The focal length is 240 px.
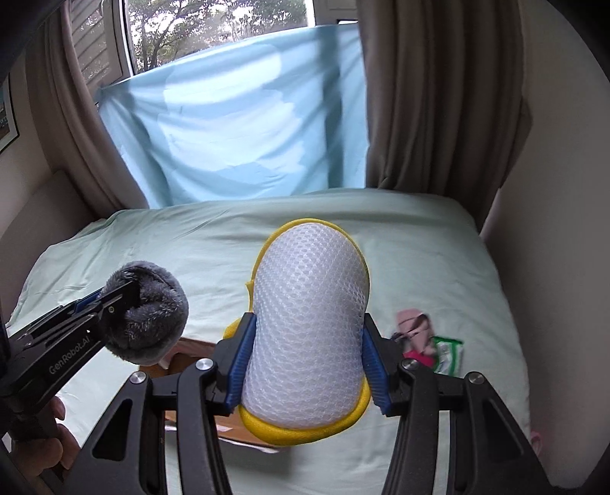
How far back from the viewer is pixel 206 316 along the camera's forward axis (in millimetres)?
548

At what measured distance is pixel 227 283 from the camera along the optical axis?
23.98 inches

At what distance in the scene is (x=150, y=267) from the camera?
16.5 centimetres

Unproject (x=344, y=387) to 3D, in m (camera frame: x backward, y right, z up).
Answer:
(-0.080, 0.015, -0.049)

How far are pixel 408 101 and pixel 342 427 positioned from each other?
2.404 feet

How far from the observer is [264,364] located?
84 mm

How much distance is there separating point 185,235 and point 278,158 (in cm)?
52.2

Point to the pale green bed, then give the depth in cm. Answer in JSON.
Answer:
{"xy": [419, 251], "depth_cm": 60.8}

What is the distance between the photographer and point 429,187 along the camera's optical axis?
78.8 cm

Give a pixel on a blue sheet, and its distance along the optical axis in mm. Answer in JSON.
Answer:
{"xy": [244, 125], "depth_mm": 831}

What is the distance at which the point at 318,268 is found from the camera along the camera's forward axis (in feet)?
0.357

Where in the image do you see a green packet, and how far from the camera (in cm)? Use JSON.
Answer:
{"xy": [448, 352], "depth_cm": 38.5}

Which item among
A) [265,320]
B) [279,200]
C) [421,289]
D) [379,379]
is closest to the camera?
[379,379]

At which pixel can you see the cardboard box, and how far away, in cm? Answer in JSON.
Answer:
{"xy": [190, 352], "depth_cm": 45.4}

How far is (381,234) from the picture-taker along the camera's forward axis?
0.659 metres

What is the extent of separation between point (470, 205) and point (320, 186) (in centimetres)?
68.7

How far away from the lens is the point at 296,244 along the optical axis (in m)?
0.121

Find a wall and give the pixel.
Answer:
[553, 190]

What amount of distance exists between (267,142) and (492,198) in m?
0.952

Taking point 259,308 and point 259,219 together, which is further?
point 259,219

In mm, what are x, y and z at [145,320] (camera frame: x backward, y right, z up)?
(-144, -122, -46)

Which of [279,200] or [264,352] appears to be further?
[279,200]
